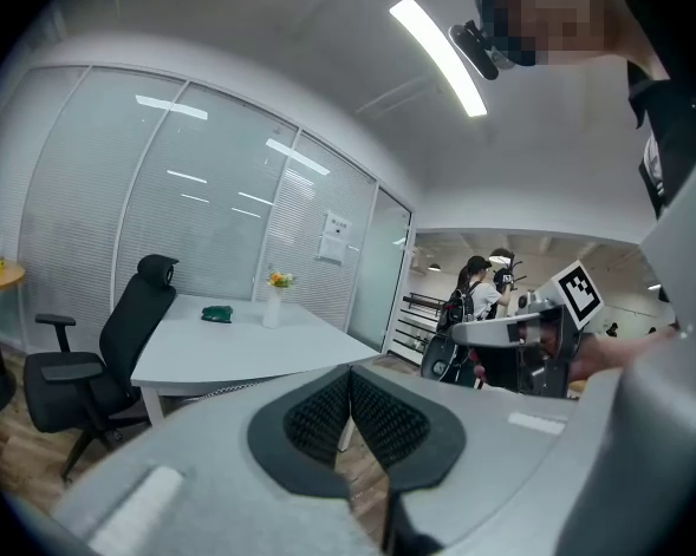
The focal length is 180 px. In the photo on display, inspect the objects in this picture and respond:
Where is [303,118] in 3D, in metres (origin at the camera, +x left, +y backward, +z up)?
(0.445, -1.388, 1.598)

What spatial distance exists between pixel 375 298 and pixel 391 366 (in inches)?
39.59

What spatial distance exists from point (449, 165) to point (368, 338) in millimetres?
3144

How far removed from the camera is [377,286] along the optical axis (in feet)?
7.98

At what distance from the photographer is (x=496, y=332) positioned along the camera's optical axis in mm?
141

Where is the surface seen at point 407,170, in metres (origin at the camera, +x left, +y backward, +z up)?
(-0.940, -2.495, 1.713)

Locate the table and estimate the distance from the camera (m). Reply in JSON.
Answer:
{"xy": [244, 340], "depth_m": 0.694}

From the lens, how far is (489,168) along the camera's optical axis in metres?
1.95

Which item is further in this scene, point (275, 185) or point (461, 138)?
point (461, 138)

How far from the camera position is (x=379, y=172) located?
2.14 metres

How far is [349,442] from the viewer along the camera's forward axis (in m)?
0.97

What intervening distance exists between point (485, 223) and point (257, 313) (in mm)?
2763

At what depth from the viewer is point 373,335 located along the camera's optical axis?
2581mm

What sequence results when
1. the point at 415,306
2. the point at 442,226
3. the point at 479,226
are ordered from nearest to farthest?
the point at 479,226, the point at 442,226, the point at 415,306

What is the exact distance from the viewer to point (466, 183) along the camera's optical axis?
2.24m

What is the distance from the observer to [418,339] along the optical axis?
250.6 cm

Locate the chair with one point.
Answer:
(132, 325)

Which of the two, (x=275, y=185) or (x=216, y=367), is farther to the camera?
(x=275, y=185)

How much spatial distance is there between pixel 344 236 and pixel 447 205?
1811mm
